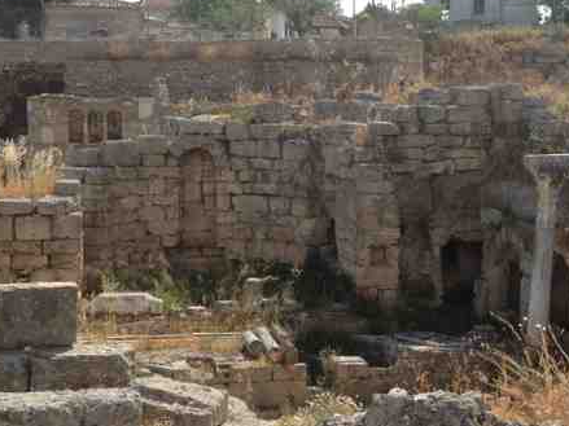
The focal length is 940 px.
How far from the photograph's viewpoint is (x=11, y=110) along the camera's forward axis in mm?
28897

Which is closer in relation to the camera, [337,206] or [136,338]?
[136,338]

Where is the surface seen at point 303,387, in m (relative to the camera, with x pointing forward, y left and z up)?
(10.51, -0.22, -1.96)

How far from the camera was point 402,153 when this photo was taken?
13.6m

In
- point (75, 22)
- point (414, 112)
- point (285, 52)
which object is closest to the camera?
point (414, 112)

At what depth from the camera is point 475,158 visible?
13.8 m

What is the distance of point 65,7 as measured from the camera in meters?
39.3

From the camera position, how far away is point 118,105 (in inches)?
920

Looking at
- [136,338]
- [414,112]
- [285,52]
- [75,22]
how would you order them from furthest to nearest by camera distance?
[75,22] → [285,52] → [414,112] → [136,338]

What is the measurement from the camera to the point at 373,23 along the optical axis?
3592cm

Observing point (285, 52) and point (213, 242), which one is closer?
point (213, 242)

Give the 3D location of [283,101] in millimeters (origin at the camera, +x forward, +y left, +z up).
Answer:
(15966, 21, 1872)

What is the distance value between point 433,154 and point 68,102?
1192 centimetres

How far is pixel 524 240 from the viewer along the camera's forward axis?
13195 millimetres

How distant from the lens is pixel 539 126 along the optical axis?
13.3 meters

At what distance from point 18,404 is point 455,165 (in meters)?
9.42

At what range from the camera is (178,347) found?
418 inches

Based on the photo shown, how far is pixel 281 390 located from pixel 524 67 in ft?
79.9

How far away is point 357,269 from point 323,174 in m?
1.67

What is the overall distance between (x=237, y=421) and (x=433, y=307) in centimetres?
720

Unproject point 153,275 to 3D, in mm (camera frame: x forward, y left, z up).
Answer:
(13855, 1920, -913)

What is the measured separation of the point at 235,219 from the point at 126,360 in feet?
27.8

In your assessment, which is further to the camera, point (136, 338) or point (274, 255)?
point (274, 255)
